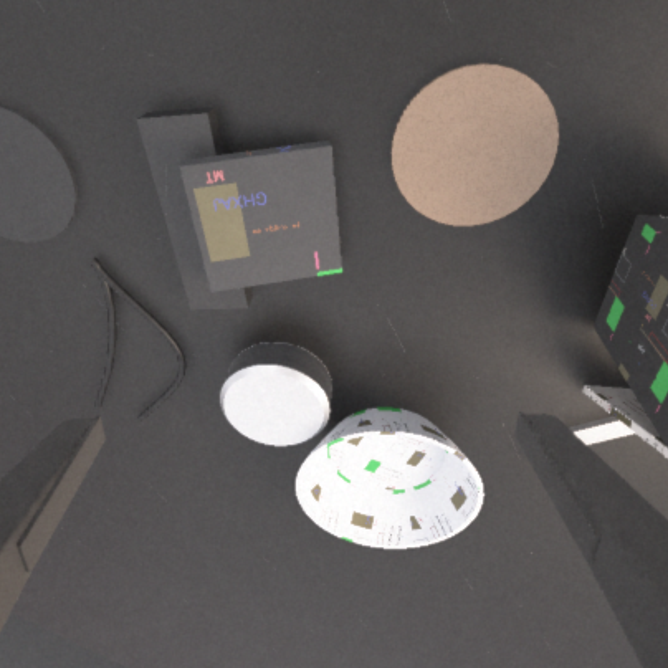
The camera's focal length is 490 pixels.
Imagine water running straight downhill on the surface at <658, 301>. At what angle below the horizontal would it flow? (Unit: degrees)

90 degrees

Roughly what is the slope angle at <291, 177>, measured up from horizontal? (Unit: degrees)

14 degrees

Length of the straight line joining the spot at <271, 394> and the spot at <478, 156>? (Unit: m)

0.216 meters

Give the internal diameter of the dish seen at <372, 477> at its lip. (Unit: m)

0.142 meters

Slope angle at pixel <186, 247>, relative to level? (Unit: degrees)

0 degrees

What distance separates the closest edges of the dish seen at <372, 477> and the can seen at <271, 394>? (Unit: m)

0.007 meters

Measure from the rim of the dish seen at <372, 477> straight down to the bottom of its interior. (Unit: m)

0.042 meters

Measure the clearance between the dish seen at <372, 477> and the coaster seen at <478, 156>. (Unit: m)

0.152 meters

